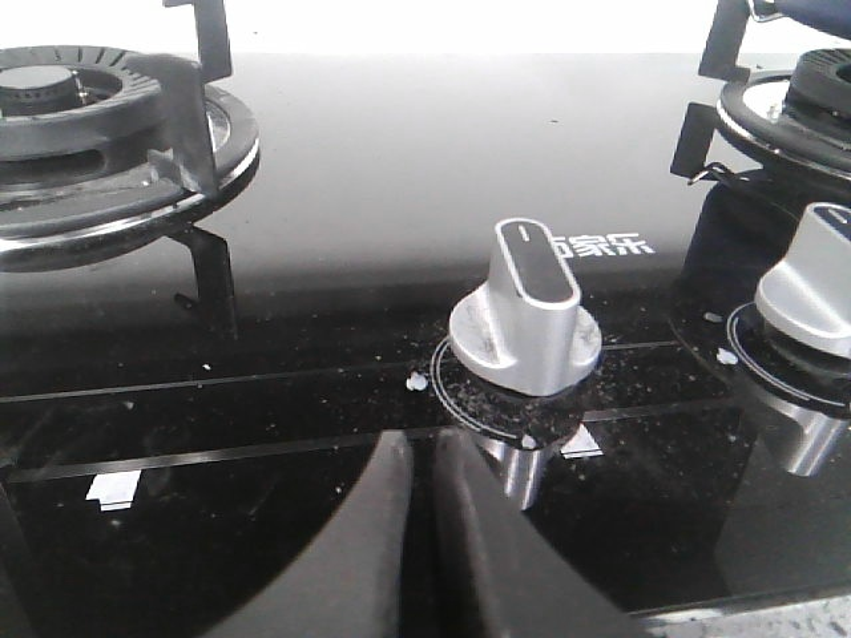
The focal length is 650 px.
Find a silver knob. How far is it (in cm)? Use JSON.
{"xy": [525, 326], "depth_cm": 16.0}
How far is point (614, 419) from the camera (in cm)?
18.0
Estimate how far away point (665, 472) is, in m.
0.166
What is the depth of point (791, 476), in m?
0.166
